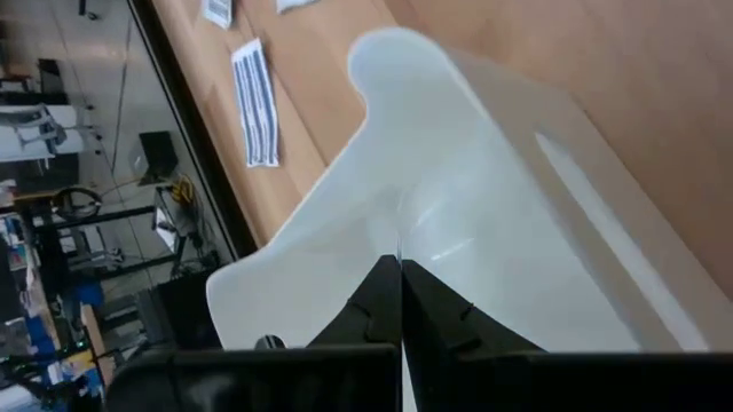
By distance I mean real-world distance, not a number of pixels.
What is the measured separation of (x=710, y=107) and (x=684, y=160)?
1.6cm

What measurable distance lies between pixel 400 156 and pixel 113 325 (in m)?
2.87

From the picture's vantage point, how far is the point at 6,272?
2379 mm

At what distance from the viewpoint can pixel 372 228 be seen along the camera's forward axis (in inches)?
7.75

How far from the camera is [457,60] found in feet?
0.24

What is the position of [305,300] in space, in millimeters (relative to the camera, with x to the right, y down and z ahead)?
(-37, 53, 215)

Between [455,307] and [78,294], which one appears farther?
[78,294]

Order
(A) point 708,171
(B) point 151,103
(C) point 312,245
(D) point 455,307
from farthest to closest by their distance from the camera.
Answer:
(B) point 151,103
(C) point 312,245
(A) point 708,171
(D) point 455,307

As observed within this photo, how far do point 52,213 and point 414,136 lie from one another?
129.02 inches

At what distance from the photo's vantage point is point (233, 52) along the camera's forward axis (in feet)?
0.95

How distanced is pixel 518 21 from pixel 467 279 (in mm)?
108

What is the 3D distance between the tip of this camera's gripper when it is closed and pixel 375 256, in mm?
93

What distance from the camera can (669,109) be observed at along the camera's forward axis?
0.11 meters

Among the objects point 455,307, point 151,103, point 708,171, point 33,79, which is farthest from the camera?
point 33,79

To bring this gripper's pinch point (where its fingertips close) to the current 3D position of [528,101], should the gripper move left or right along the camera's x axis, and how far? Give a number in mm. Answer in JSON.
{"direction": "right", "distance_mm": 30}

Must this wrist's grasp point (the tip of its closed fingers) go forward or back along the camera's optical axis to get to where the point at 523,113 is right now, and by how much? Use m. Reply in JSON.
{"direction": "back", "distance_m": 0.024}

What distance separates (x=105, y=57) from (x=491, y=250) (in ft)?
14.29

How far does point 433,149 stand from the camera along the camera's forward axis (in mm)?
155

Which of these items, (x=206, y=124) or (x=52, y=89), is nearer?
(x=206, y=124)

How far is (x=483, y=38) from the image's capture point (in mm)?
146

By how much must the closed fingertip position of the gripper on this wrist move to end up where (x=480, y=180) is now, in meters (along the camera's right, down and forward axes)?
(0.036, -0.031, 0.045)

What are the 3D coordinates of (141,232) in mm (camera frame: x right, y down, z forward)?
(-2260, 232, 3648)

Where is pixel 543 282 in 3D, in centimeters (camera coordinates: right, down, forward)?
(6.9, 2.9, 14.6)

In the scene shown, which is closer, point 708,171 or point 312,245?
point 708,171

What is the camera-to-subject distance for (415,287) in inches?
3.35

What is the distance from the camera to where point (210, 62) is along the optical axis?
320 millimetres

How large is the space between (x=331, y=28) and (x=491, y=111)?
165mm
